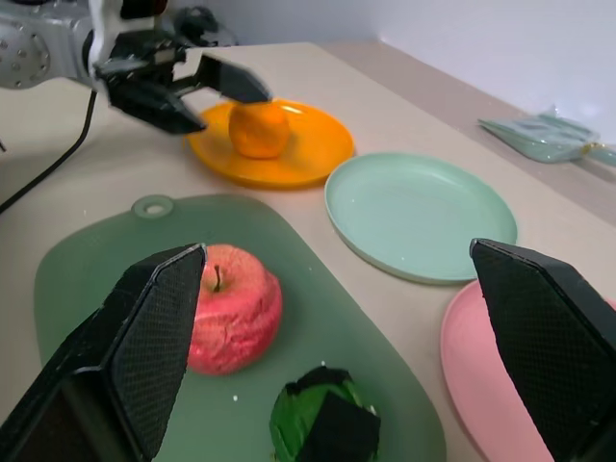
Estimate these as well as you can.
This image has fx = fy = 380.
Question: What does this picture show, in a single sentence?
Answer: The picture shows robotic grippers above a table set with colourful plates and a green cutting board bearing an apple and a round green-and-black object.

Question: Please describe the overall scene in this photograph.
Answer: The photograph shows a light-coloured tabletop on which a green cutting board holds a red apple and a round green object with black parts. Orange, pale green and pink plates are arranged nearby, and an orange, rounded item rests on the orange plate beneath a second robotic gripper. The dark jaws of the gripper carrying the camera frame the lower left and right of the view.

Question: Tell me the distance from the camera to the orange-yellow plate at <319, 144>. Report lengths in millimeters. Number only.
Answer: 485

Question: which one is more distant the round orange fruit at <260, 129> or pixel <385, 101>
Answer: pixel <385, 101>

